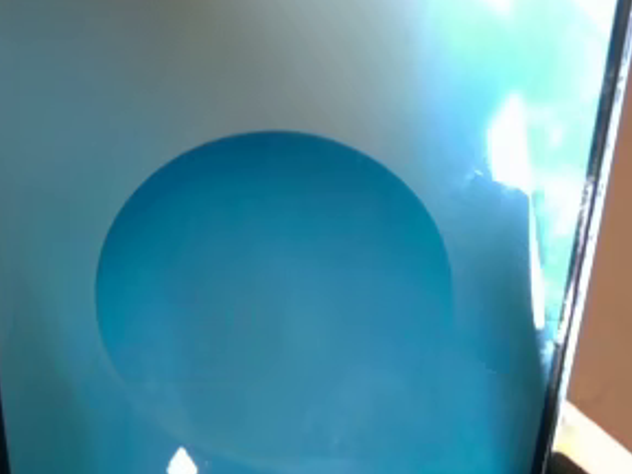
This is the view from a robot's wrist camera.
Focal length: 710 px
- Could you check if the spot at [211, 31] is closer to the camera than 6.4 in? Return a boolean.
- True
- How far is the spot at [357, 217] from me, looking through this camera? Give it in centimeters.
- About 7.6 cm.
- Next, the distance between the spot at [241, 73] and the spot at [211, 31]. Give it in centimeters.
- About 0.5 cm.
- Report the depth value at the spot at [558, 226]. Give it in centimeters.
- About 7.8 cm.
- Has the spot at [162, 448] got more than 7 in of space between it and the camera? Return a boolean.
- False
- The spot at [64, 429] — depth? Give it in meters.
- About 0.081 m.
